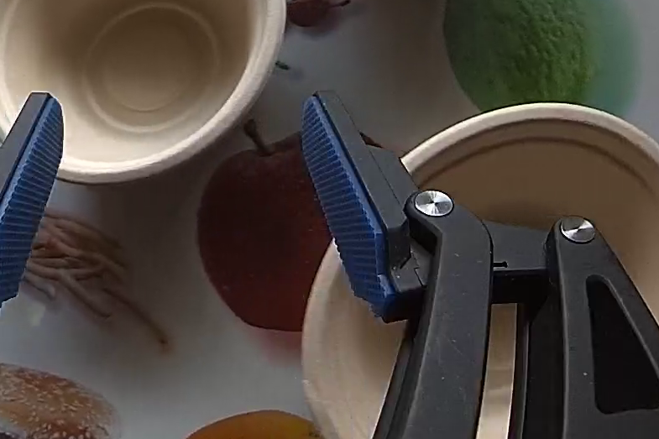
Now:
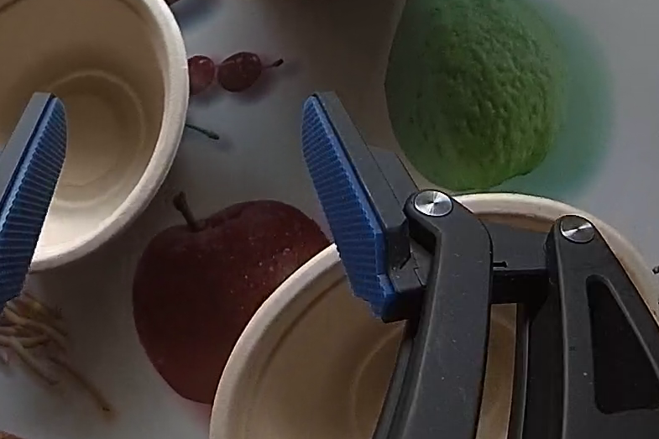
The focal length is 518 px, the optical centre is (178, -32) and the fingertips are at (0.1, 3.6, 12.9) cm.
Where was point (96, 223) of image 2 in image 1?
[163, 148]
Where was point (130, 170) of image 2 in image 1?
[201, 101]
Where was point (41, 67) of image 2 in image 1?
out of view
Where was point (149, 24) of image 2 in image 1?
out of view
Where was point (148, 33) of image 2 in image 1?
out of view
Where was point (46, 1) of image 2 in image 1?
out of view
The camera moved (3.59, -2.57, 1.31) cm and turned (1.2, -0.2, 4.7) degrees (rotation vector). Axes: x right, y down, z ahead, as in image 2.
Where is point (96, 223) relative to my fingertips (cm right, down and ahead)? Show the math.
Same point in image 1: (163, 148)
Lens distortion: too large to triangulate
Depth by eye: about 19.2 cm
Right of the camera: about -3.4 cm
Down from the camera: about 10.4 cm
From the fingertips = (right, down, depth) - fingertips = (-3.4, 10.4, 19.2) - (0.1, 3.6, 12.9) = (-3.5, 6.8, 6.3) cm
If I closed now, would that point be between the fingertips? no
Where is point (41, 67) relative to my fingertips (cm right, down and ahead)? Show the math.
Same point in image 1: out of view, so can't triangulate
Depth by eye: about 23.9 cm
Right of the camera: about -6.6 cm
Down from the camera: about 4.7 cm
From the fingertips = (right, down, depth) - fingertips = (-6.6, 4.7, 23.9) - (0.1, 3.6, 12.9) = (-6.7, 1.1, 11.0) cm
If I closed now, would that point be between the fingertips? no
